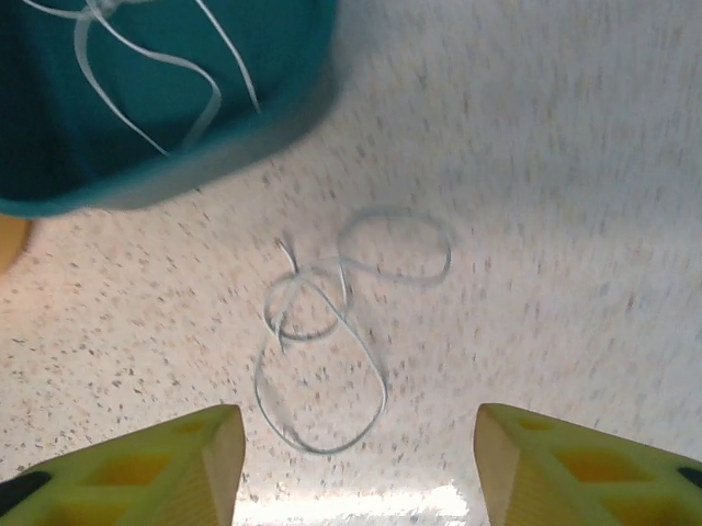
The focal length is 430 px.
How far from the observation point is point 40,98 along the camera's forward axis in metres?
0.21

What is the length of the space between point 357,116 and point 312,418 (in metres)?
0.14

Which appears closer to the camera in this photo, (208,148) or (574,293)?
(208,148)

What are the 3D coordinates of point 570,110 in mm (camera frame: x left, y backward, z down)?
(-99, -192, -71)

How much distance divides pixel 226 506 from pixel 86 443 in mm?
182

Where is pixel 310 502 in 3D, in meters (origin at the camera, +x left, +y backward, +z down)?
(0.020, -0.203, 0.112)

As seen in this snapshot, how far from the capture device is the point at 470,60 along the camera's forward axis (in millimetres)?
198

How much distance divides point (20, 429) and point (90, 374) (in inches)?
1.96

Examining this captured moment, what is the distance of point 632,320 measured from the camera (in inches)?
7.38

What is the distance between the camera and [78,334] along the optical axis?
22.0cm

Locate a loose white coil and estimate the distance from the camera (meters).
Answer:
(330,351), 0.204 meters

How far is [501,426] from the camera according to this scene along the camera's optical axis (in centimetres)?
7.8

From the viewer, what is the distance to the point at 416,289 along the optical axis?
0.20m

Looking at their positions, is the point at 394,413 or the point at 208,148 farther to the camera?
the point at 394,413

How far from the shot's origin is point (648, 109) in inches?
7.42

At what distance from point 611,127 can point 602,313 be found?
0.08 m

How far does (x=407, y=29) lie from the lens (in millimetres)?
202

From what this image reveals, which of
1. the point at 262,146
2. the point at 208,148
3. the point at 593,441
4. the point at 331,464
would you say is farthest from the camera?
the point at 331,464
